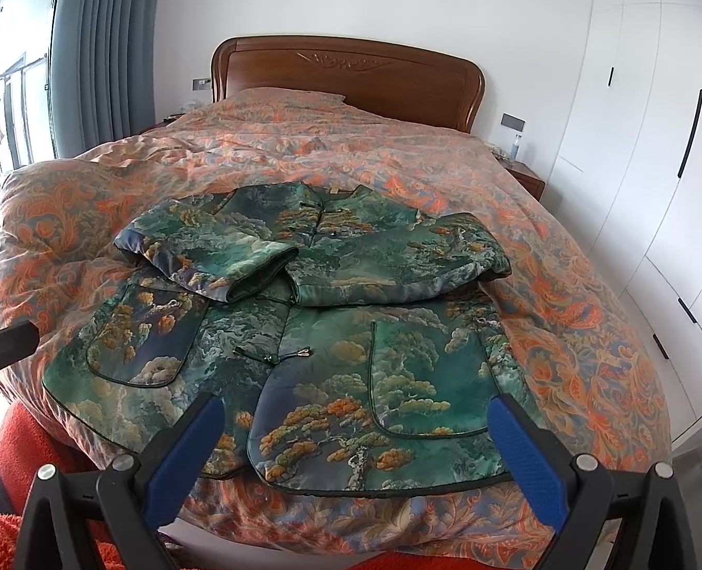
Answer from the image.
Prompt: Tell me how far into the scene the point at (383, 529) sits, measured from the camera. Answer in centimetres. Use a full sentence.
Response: Along the camera's viewing axis, the point at (383, 529) is 23.6cm out.

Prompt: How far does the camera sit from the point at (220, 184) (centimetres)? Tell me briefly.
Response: The scene depth at the point at (220, 184) is 69.5cm.

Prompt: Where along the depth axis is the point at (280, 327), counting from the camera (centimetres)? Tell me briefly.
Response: The point at (280, 327) sits 36.9cm from the camera.

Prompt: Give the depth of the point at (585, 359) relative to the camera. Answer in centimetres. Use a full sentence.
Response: The distance between the lens and the point at (585, 359) is 39.7cm.

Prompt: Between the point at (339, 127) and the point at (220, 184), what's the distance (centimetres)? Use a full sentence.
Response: The segment joining the point at (339, 127) and the point at (220, 184) has a length of 93.6cm.

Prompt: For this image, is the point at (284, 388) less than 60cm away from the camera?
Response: yes

